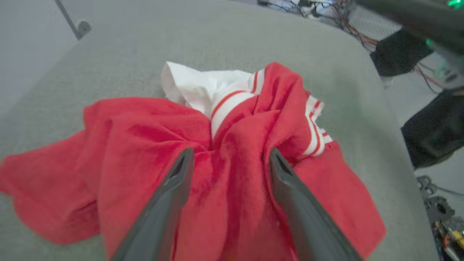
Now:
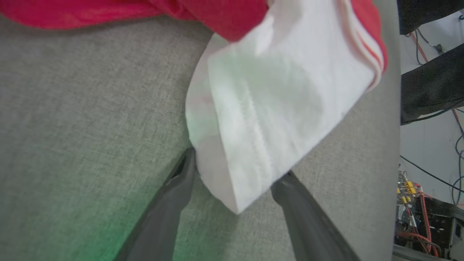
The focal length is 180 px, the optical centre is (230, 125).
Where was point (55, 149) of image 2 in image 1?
out of view
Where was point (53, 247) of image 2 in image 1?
out of view
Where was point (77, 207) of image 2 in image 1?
out of view
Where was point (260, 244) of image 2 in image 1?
out of view
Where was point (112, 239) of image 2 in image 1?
out of view
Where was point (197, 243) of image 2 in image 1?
out of view
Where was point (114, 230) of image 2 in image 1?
out of view
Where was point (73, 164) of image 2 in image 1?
out of view
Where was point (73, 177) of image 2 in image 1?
out of view
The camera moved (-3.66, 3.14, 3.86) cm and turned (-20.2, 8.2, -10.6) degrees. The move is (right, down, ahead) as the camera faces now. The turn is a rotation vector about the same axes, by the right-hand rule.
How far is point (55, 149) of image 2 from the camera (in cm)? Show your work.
Same point in image 1: out of view, so can't triangulate
Depth by eye ≈ 9.2 cm
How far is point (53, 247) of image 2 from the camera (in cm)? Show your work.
Same point in image 1: out of view, so can't triangulate
Depth by eye ≈ 8.3 cm
